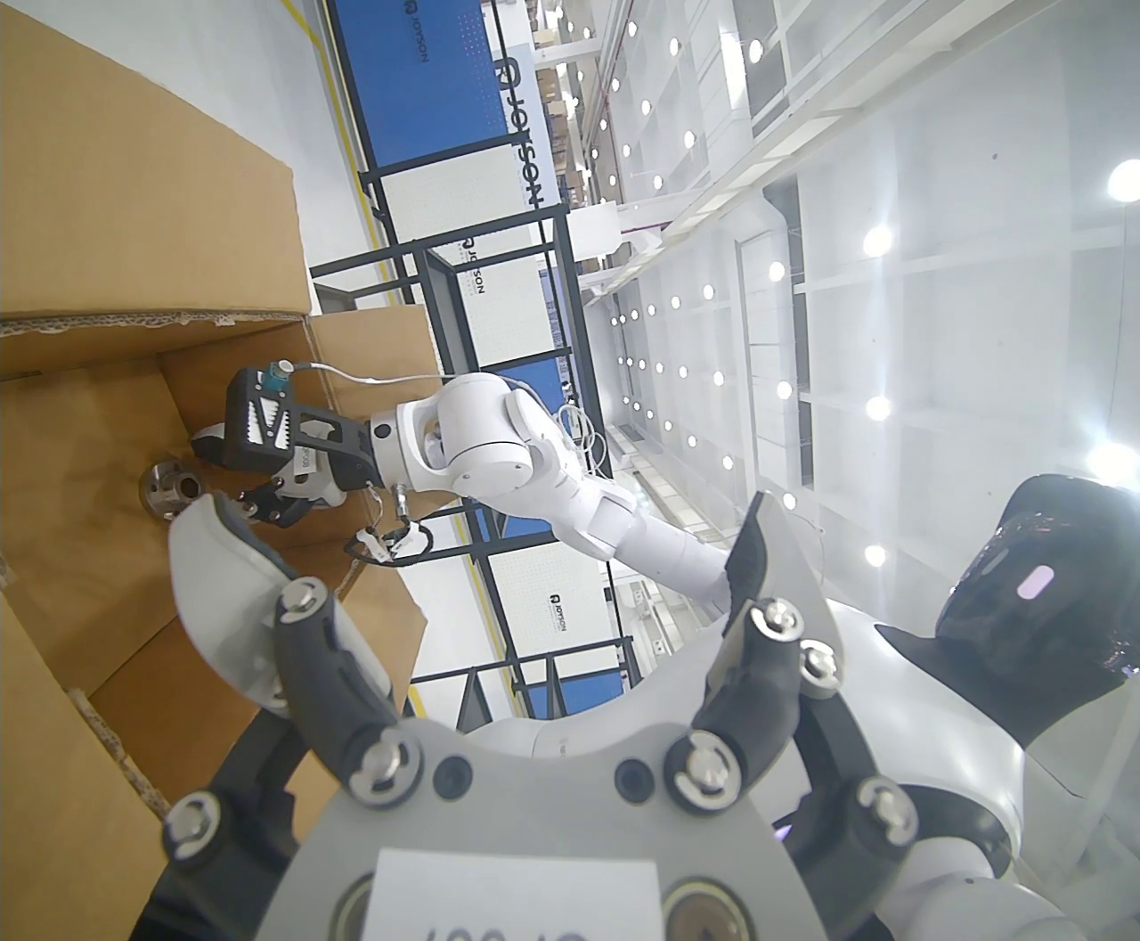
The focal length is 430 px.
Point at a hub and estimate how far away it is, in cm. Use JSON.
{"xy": [169, 489], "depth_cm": 35.6}
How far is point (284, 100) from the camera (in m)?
1.867
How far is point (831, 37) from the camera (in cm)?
365.8
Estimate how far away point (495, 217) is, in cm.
280.9
